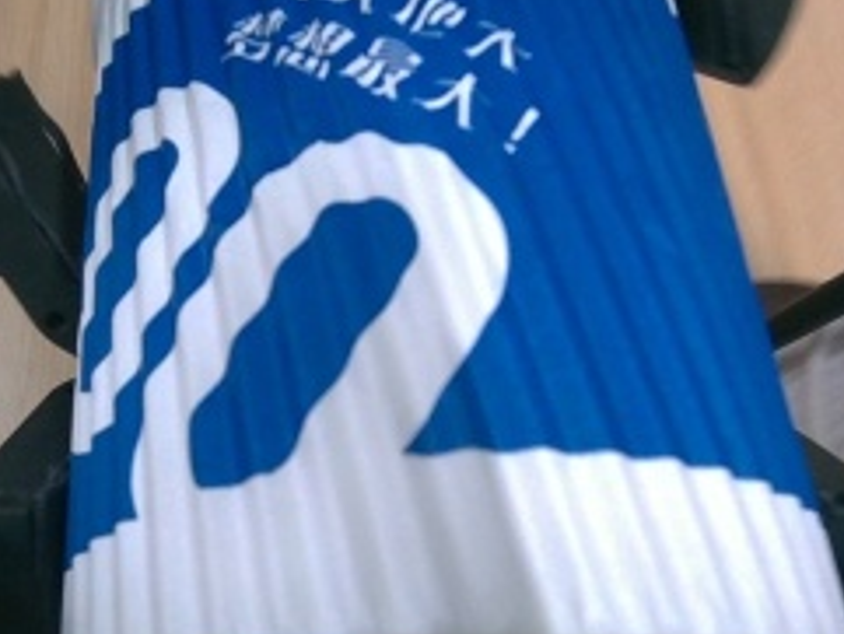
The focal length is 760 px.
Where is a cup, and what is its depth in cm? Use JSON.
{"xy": [422, 387], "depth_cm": 5.7}
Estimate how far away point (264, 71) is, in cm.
7.1
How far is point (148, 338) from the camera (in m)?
0.07
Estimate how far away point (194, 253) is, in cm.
6.7
